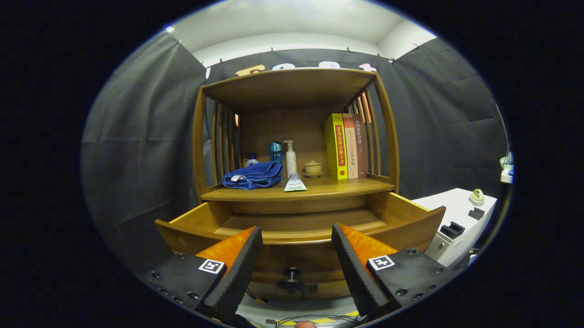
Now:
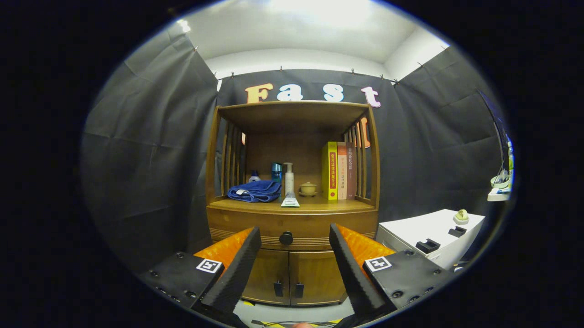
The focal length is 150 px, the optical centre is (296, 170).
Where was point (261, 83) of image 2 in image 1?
[252, 65]
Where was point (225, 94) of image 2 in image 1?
[214, 80]
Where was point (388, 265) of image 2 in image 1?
on the gripper
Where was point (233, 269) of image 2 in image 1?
on the gripper
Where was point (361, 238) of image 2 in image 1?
on the gripper
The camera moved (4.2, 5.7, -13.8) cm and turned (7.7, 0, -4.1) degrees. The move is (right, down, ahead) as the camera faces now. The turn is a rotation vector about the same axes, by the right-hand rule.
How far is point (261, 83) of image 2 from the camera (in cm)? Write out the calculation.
In image 1: (252, 65)
Lens distortion: too large to triangulate
Estimated depth ≈ 123.1 cm
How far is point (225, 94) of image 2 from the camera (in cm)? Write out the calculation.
In image 1: (214, 80)
Lens distortion: too large to triangulate
Estimated depth ≈ 123.8 cm
